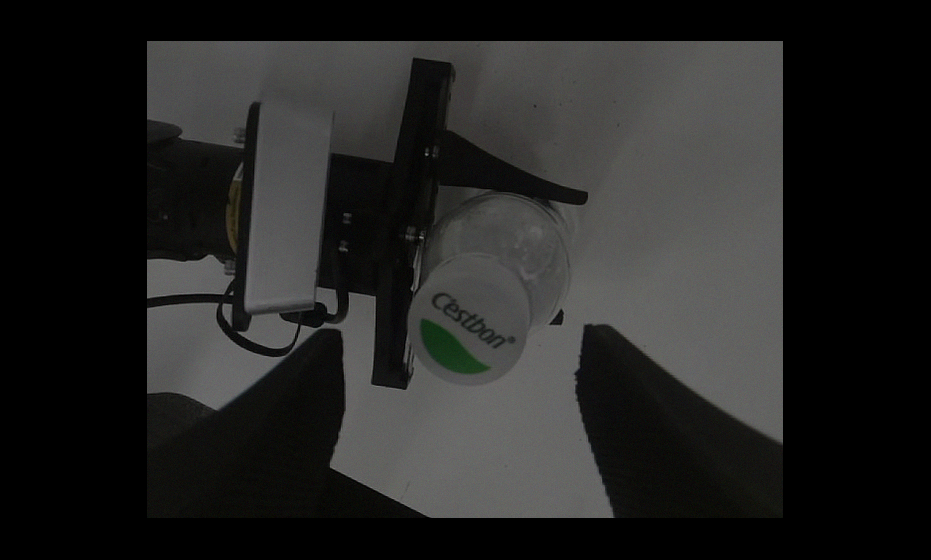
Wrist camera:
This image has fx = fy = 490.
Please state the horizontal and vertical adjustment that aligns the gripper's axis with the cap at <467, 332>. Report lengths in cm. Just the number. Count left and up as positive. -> (-0.1, 0.5)
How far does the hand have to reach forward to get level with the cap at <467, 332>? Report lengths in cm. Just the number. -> 0.6
